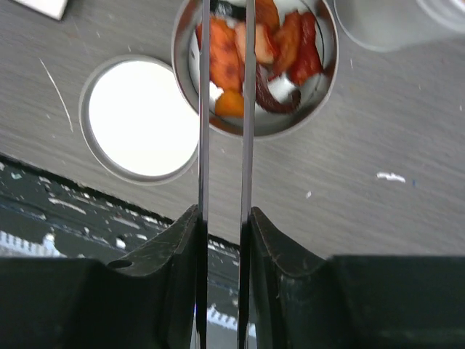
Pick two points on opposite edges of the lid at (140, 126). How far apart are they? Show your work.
Actual size: about 14.4 cm
Edge pixels: (104, 63), (171, 179)
Size in the image = sqrt((171 - 104)^2 + (179 - 63)^2) = 134 px
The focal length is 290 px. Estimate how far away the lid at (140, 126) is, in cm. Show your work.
Distance from the camera = focal length * actual size / size in the image = 290 * 14.4 / 134 = 31.2 cm
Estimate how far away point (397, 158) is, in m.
0.306
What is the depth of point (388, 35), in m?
0.213
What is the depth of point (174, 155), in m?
0.327
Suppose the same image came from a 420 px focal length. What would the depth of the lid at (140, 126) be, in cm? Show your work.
Distance from the camera = focal length * actual size / size in the image = 420 * 14.4 / 134 = 45.1 cm
